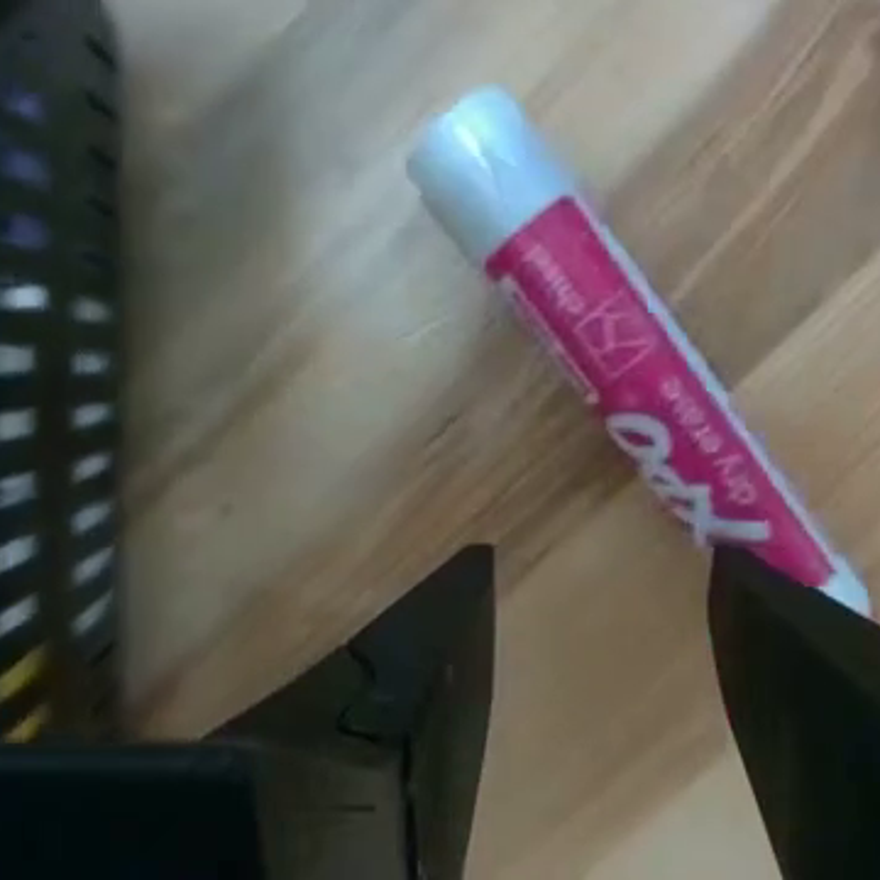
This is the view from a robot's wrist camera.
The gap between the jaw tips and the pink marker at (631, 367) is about 30 mm.
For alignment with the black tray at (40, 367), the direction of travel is left.
